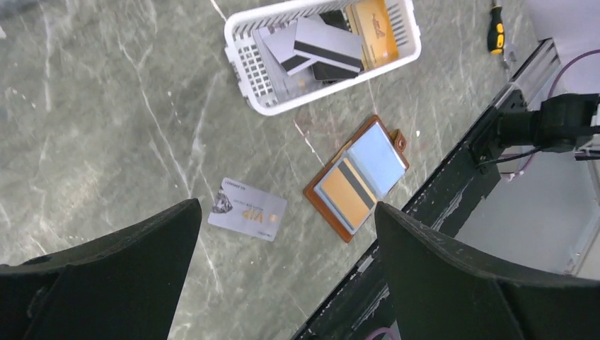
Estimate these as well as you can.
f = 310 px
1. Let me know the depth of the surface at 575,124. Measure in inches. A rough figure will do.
18 inches.
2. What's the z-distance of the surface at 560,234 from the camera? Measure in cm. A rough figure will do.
74 centimeters.
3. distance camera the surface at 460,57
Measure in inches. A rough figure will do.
21 inches.
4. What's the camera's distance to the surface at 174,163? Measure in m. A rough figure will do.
0.32 meters.
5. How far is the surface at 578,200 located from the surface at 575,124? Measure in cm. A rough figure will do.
47 centimeters.
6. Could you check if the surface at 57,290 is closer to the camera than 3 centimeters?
No.
